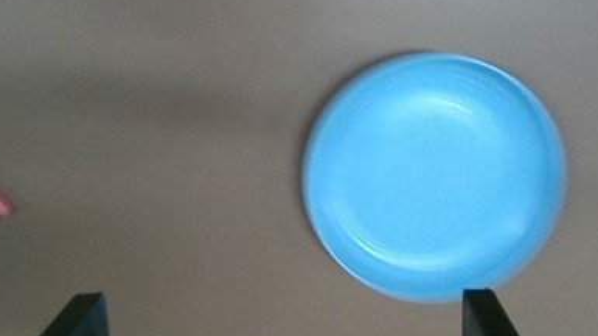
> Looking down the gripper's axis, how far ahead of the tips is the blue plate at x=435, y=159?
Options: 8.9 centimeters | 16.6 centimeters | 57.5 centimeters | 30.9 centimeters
30.9 centimeters
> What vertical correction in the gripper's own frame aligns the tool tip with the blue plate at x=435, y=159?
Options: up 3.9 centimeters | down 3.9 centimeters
down 3.9 centimeters
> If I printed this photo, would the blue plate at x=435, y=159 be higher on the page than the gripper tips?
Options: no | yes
yes
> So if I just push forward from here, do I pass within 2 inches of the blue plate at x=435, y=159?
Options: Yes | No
No
